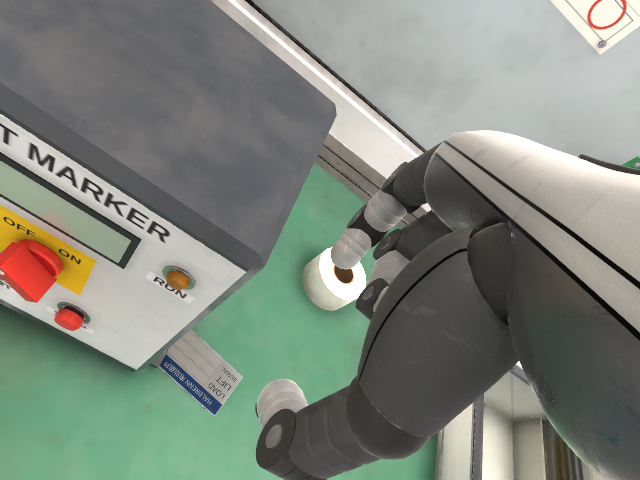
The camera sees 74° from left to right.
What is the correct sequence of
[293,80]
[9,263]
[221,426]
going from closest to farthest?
[9,263] → [293,80] → [221,426]

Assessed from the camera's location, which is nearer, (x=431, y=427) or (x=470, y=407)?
(x=431, y=427)

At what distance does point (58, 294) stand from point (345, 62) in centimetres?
52.3

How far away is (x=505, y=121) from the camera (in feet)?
2.213

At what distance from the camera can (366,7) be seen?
611mm

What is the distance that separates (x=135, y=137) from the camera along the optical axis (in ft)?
0.812

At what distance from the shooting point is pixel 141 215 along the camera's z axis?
0.822 ft

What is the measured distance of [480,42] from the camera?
603 millimetres

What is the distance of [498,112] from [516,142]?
2.073 ft

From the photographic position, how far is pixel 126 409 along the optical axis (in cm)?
45.8

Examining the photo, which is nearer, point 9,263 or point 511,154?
point 511,154

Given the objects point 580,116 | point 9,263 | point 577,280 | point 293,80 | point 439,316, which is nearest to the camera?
point 577,280

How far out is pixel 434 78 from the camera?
0.657 metres

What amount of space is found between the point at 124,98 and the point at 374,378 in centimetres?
23.5

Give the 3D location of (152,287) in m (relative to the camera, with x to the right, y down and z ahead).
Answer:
(-0.122, 0.035, 0.311)

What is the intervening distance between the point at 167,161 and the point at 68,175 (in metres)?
0.054

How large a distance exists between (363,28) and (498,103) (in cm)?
23.5

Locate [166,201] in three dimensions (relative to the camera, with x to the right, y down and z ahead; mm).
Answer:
(-87, -22, 244)

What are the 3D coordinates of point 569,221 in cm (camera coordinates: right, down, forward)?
(4.0, -0.3, 6.8)

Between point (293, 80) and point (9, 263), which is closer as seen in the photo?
point (9, 263)

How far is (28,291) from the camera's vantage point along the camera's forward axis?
0.306 meters

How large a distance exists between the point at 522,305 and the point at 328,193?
0.737 m

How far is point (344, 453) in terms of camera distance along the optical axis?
4.19 inches
